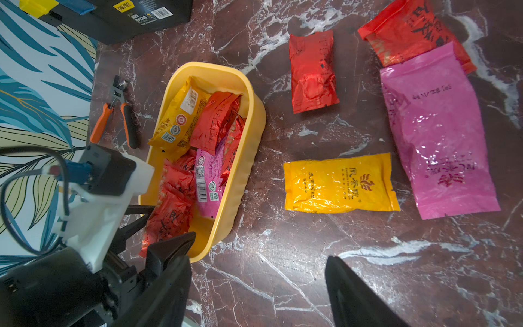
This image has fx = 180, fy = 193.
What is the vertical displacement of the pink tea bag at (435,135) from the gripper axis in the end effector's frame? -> up: 3.5 centimeters
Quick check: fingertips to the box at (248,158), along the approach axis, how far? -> 16.3 centimeters
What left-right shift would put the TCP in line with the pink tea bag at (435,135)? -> right: 15.3 centimeters
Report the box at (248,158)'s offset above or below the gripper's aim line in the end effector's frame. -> down: 2.1 centimeters
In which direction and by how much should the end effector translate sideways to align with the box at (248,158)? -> left: 1.2 centimeters
